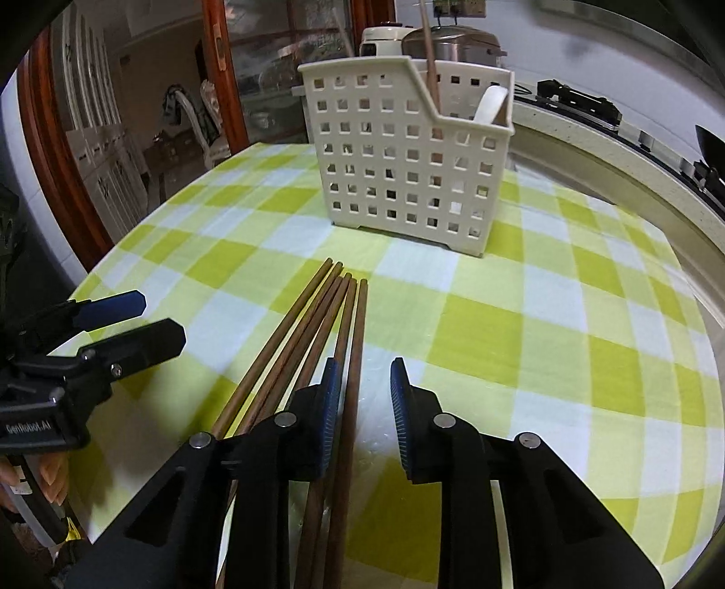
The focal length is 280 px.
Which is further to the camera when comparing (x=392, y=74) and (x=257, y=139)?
(x=257, y=139)

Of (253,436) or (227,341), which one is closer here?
(253,436)

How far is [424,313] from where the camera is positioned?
7.09 inches

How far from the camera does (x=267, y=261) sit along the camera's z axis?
8.97 inches

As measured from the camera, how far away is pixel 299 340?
169 millimetres

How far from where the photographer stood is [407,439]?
76mm

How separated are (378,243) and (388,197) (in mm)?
41

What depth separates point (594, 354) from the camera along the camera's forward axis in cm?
14.3

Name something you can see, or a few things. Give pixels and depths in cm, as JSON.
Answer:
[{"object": "white perforated basket", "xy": [408, 159], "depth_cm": 17.7}, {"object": "white spoon", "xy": [492, 102], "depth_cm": 15.8}]

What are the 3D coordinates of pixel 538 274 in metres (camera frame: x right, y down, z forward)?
(0.142, -0.020, 0.197)

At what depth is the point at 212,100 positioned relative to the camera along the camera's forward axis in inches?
81.92

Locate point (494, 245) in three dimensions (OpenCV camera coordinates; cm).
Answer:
(11.3, -4.7, 22.3)

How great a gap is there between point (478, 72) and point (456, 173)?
0.346 ft

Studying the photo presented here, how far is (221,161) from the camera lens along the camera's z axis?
1827mm

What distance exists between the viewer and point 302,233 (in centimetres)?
25.1

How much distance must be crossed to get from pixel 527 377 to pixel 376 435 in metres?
0.09

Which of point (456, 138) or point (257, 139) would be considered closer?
point (456, 138)

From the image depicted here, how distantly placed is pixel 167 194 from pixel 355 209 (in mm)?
3440
